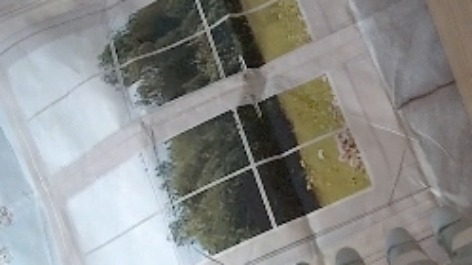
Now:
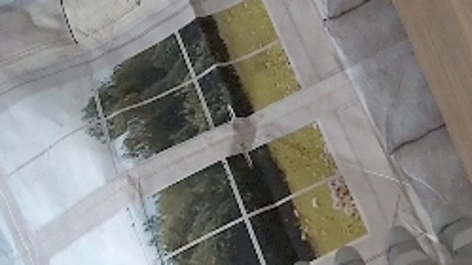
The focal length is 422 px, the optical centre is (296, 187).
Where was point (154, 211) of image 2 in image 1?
[166, 156]
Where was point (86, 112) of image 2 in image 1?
[101, 59]
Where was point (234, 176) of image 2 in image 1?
[243, 126]
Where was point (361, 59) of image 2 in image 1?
[373, 12]
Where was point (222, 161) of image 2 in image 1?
[232, 111]
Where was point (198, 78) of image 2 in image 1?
[210, 28]
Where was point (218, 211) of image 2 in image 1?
[227, 158]
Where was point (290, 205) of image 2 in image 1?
[297, 156]
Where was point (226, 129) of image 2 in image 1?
[237, 80]
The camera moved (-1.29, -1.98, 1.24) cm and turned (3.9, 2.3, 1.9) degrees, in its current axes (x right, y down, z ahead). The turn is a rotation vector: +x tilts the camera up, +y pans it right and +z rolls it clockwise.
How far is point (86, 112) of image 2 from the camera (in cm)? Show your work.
Match in image 1: (101, 59)
Lens distortion: small, but non-square pixels can throw off triangulation
Depth ≈ 55.0 cm
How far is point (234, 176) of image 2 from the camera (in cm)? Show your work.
Match in image 1: (243, 126)
Lens distortion: small, but non-square pixels can throw off triangulation
Depth ≈ 50.5 cm
